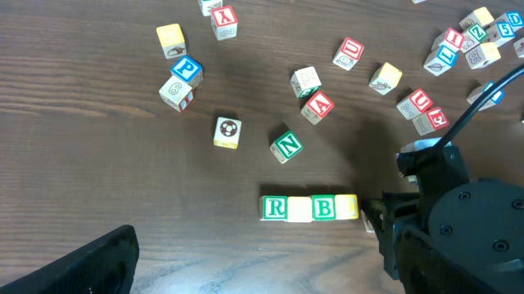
Question: To tow the yellow-faced block @ (346, 203) over to the blue-bordered cube @ (186, 69), which way should the robot drag it, right or left?
1: right
2: left
Answer: 2

Question: If a vertical line is drawn on the image halfway between the yellow-faced block @ (346, 203) and the blue-bordered cube @ (186, 69), is the yellow-faced block @ (346, 203) to its left or right?
1: left
2: right
Answer: 2

Question: If a level laser beam moves upward across the image from its bottom, which of the blue-bordered cube @ (186, 69) or the yellow-faced block @ (346, 203) does it cross first?
1: the yellow-faced block
2: the blue-bordered cube
Answer: 1

